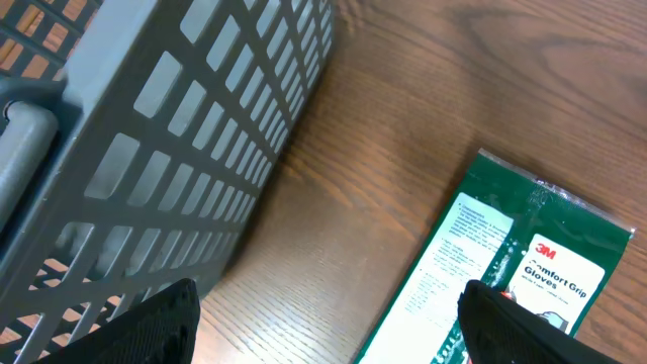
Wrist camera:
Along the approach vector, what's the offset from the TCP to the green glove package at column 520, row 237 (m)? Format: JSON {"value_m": 0.161}
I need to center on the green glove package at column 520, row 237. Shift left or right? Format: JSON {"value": "right"}
